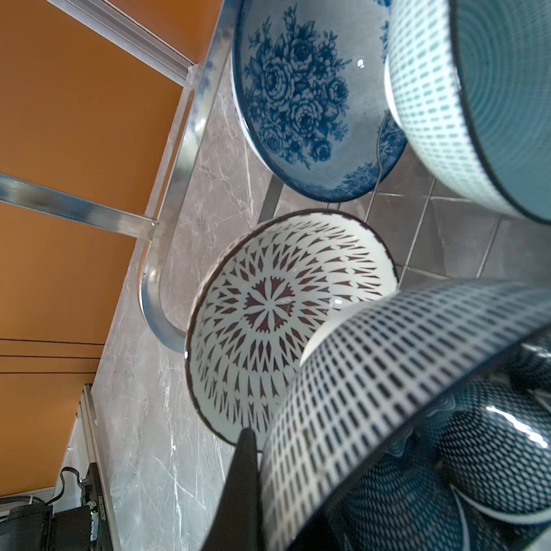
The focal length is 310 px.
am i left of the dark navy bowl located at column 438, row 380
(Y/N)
Y.

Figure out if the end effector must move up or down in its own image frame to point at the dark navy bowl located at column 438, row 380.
Up.

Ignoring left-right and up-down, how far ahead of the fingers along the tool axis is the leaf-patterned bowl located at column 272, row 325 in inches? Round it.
3 inches.

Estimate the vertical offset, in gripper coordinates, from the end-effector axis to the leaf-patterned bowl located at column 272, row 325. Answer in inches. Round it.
1 inch down.

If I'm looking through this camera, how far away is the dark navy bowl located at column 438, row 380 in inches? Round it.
2 inches.

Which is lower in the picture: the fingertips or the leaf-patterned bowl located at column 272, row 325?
In the picture, the fingertips appear lower than the leaf-patterned bowl located at column 272, row 325.

